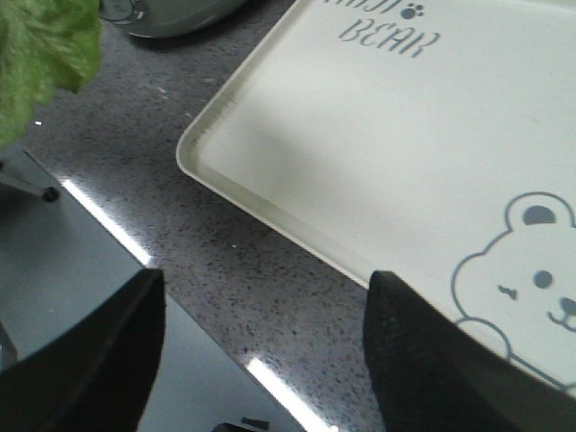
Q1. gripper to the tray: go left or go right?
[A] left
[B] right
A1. B

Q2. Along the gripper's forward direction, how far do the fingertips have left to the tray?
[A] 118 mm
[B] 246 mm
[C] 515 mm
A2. B

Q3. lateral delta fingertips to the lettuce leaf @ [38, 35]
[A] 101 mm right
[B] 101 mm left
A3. B

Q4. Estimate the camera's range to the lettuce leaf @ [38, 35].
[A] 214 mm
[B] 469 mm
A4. A

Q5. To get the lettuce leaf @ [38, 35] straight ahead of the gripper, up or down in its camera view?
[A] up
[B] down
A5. A

